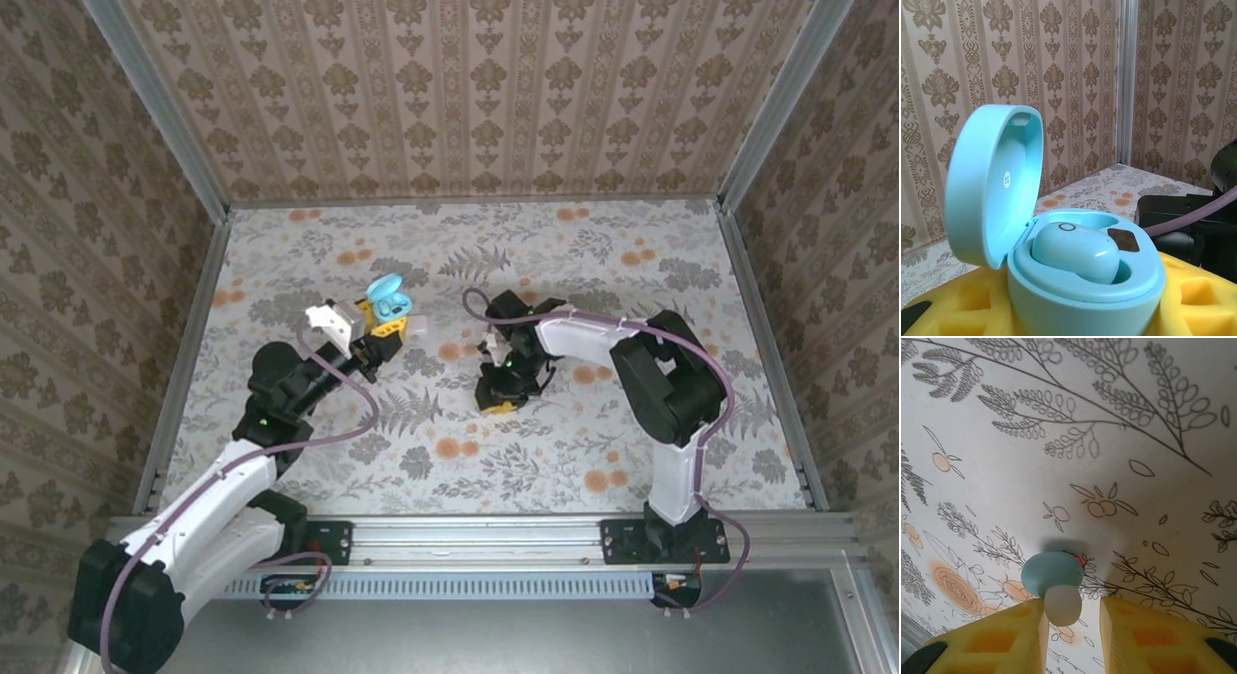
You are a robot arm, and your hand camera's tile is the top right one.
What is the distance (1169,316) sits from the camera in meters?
0.054

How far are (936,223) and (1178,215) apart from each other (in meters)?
0.522

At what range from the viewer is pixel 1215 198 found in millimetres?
263

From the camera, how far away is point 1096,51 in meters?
0.786

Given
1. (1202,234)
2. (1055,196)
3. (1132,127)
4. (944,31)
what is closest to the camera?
(1202,234)

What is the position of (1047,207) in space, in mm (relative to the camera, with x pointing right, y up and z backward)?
(-52, -97, -676)

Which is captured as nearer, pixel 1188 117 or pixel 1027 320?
pixel 1027 320

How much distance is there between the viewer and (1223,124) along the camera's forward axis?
2.336 feet

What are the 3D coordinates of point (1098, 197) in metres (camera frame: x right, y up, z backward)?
(0.078, -0.078, -0.712)

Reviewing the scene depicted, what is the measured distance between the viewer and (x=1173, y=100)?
0.796 m

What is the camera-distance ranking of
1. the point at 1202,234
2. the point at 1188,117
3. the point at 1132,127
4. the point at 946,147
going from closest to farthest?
the point at 1202,234 < the point at 946,147 < the point at 1188,117 < the point at 1132,127

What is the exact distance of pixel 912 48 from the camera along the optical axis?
1.585 ft

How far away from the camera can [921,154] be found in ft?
1.760

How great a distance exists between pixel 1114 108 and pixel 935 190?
0.598 metres

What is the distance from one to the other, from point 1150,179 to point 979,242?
80.0cm

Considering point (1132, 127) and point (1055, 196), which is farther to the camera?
point (1132, 127)

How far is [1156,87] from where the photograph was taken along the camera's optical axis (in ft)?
2.713

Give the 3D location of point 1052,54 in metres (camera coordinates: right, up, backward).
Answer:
(-0.041, 0.284, -0.686)

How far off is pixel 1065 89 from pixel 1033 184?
68.0 centimetres

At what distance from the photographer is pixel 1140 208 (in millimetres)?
262

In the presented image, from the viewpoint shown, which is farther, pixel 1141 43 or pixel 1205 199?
pixel 1141 43

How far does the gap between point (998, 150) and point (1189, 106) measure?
2.616ft

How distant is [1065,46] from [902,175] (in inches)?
19.04
